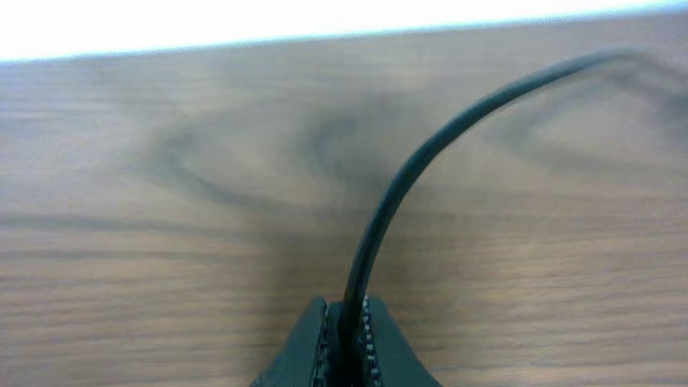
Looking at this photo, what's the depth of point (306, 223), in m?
0.174 m
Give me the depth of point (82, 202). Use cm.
18.5 cm
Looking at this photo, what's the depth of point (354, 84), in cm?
21.4 cm
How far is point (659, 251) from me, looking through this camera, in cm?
16.0 cm
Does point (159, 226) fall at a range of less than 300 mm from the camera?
yes
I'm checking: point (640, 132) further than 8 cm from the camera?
yes
